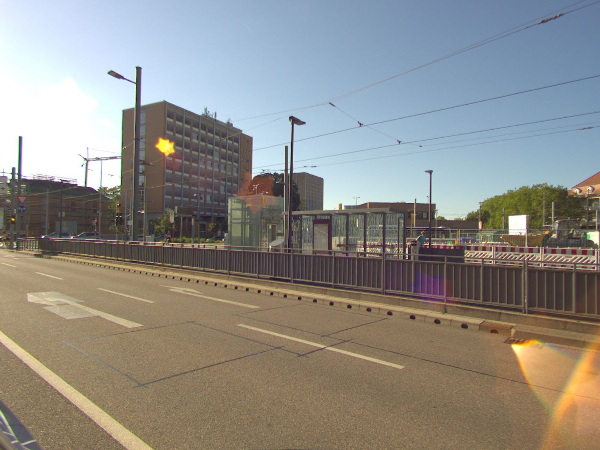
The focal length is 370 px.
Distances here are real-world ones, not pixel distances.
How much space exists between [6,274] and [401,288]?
15.0 meters

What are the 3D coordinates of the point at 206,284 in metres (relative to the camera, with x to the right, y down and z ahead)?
(-3.04, 1.88, 12.08)

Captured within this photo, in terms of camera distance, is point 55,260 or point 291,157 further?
point 55,260

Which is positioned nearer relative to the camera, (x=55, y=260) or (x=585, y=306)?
(x=585, y=306)

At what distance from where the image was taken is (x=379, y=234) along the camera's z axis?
20.9 meters

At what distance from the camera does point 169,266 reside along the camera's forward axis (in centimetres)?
1469

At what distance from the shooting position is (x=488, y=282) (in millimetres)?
7241

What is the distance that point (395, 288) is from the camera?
27.8ft

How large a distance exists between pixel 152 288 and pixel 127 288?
2.28ft

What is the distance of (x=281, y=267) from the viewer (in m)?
10.8

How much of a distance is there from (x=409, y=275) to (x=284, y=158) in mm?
18154

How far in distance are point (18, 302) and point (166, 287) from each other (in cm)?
424

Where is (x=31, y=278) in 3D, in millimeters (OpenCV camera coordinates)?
(-9766, 1868, 13480)

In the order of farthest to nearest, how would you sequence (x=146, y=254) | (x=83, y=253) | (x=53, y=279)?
1. (x=83, y=253)
2. (x=146, y=254)
3. (x=53, y=279)

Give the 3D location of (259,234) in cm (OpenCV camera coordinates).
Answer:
(-299, 67, 2751)

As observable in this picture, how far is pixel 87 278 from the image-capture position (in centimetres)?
1400

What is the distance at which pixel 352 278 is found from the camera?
30.1ft

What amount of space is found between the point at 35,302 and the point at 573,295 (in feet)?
35.2

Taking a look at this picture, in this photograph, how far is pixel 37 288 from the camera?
35.0 ft

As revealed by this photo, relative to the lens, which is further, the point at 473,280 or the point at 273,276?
the point at 273,276

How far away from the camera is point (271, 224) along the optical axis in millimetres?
28764

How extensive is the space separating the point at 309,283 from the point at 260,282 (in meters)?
1.89

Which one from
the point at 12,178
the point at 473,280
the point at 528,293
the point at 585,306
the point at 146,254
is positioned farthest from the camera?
the point at 12,178
